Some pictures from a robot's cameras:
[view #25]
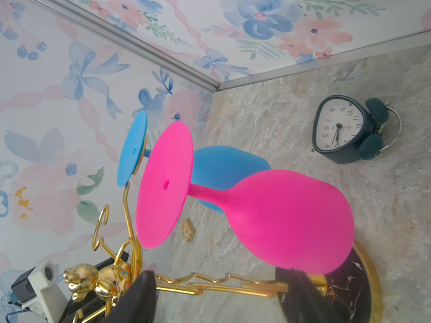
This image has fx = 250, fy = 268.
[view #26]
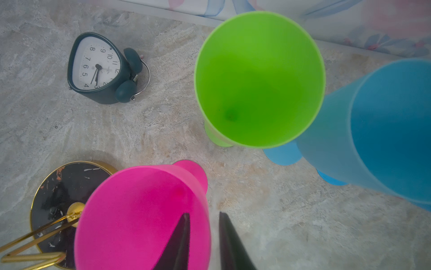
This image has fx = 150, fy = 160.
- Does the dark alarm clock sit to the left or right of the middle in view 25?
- right
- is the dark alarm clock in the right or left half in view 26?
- left
